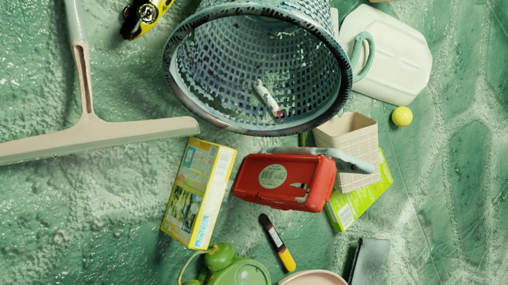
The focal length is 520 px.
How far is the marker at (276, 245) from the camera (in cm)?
86.4
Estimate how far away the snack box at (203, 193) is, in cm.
71.3
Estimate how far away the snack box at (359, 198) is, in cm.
96.9
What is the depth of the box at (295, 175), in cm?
75.3
